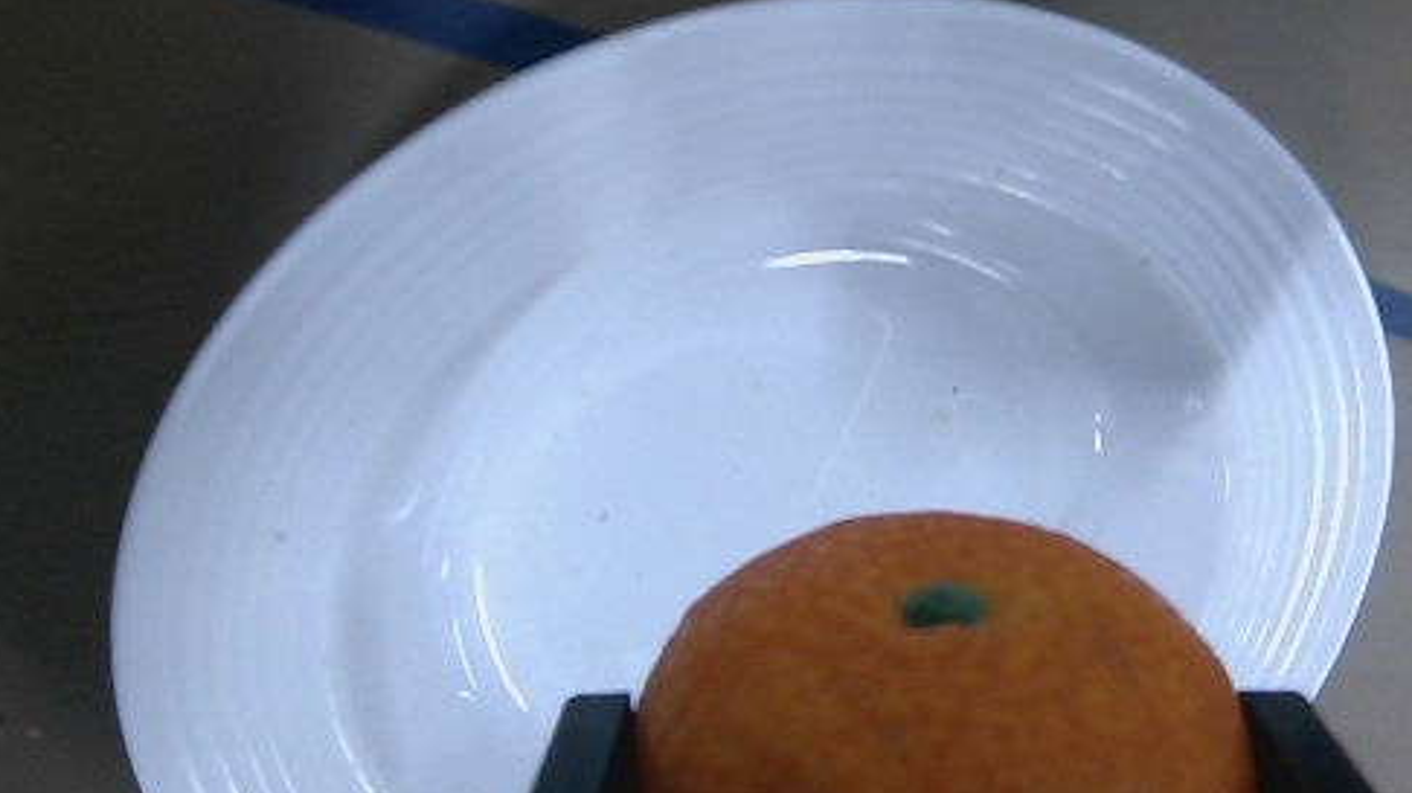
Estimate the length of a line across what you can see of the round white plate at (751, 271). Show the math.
Actual size ≈ 20.6 cm
Opposite edges: (116, 586), (1355, 260)
Apparent size = √((1355 − 116)² + (586 − 260)²) = 1281 px
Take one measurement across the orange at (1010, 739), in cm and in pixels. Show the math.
Actual size ≈ 6.5 cm
Opposite edges: (637, 739), (1244, 739)
Apparent size = 1244 − 637 = 607 px
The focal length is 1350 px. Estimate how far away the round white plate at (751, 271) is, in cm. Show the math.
Distance = focal length × actual size / apparent size = 1350 × 20.6 / 1281 = 21.7 cm
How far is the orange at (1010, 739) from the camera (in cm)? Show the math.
Distance = focal length × actual size / apparent size = 1350 × 6.5 / 607 = 14.5 cm
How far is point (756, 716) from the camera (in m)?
0.139
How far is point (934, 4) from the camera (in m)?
0.197
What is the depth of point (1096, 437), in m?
0.264
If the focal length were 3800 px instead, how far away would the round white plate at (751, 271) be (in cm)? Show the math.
Distance = focal length × actual size / apparent size = 3800 × 20.6 / 1281 = 61.1 cm
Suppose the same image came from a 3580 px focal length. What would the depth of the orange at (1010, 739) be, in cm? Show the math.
Distance = focal length × actual size / apparent size = 3580 × 6.5 / 607 = 38.3 cm
